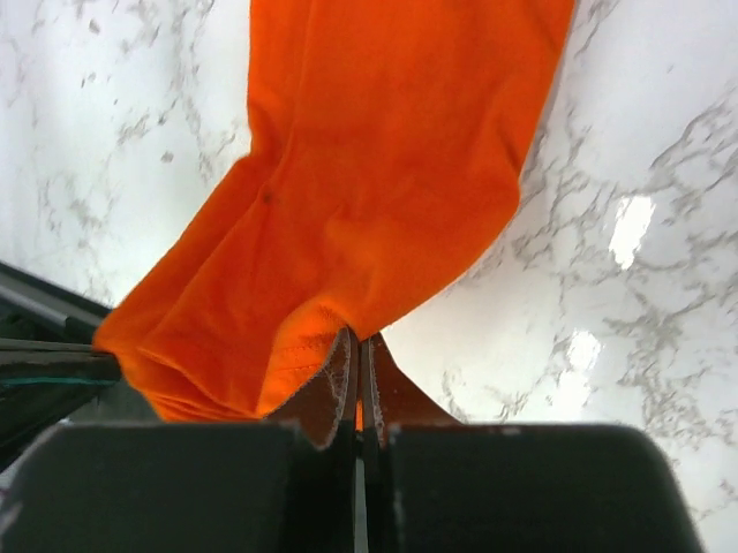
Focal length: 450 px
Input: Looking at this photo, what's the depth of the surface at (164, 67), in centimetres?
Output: 29.8cm.
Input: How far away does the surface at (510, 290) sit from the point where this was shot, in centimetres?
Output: 24.3cm.
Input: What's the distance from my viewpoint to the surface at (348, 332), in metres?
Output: 0.141m.
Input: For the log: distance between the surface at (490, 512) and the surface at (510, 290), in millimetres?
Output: 224mm.
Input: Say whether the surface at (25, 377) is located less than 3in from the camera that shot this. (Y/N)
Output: N.
